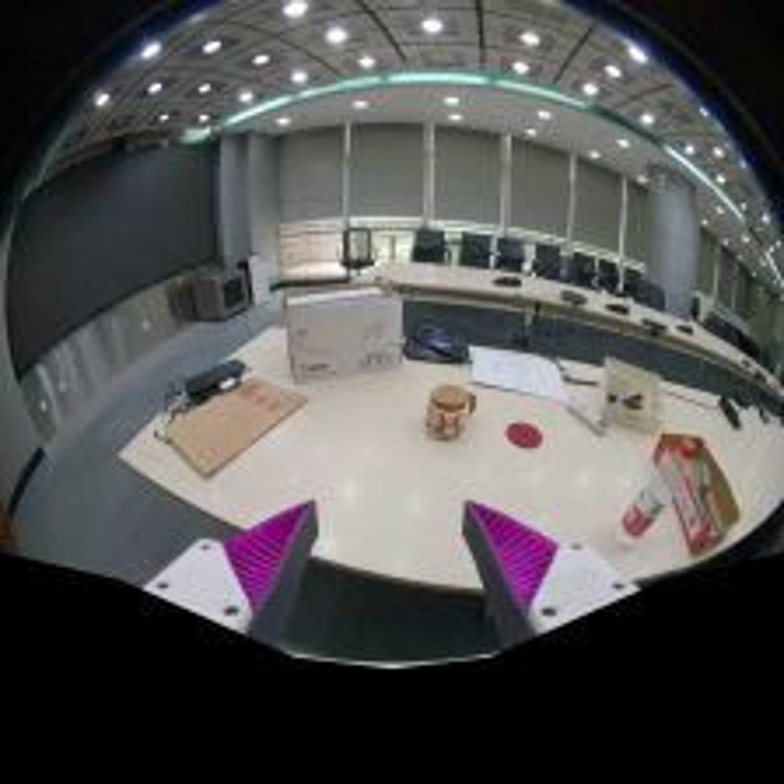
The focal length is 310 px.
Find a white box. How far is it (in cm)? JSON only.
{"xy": [344, 330], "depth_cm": 79.0}
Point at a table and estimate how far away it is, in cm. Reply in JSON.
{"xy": [369, 491], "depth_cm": 52.8}
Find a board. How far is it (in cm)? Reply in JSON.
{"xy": [232, 425], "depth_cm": 66.0}
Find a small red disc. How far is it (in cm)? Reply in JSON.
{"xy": [526, 435], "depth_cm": 65.6}
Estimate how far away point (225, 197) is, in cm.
330.0
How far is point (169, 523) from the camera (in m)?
1.194
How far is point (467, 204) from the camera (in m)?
4.444
